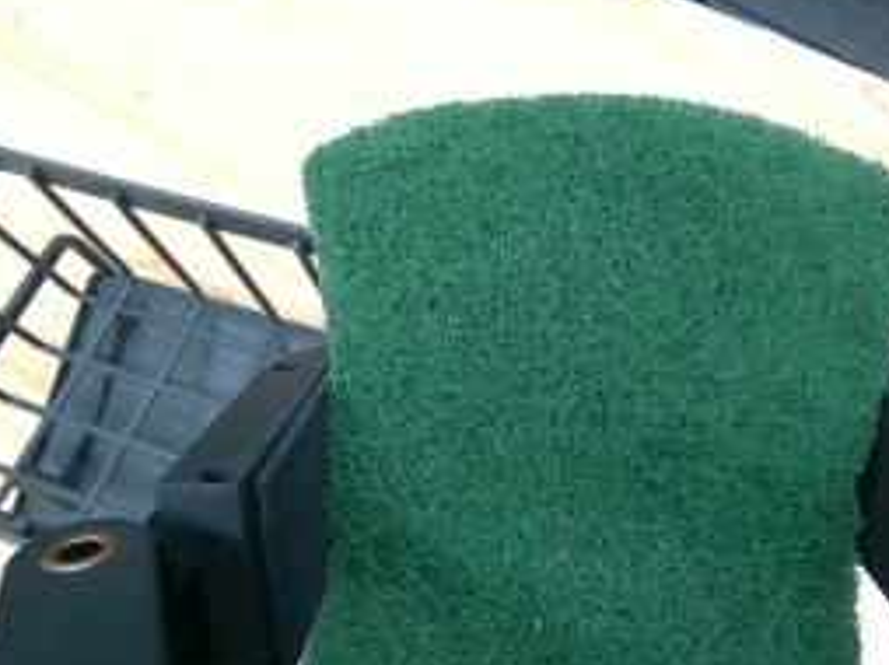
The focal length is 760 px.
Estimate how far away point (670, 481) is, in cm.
7.8
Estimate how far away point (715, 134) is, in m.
0.079
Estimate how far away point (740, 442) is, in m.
0.079
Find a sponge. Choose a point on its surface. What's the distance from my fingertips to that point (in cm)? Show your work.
Where the fingertips would meet: at (590, 414), depth ≈ 11.2 cm
Sponge: at (621, 271), depth ≈ 7.8 cm
Ahead = object depth - fingertip depth = 7.8 - 11.2 = -3.4 cm
Right of the fingertips ≈ 0.0 cm
Down from the fingertips ≈ -1.7 cm
Total distance = √(ahead² + right² + down²) = √((-3.4)² + 0.0² + (-1.7)²) = 3.8 cm
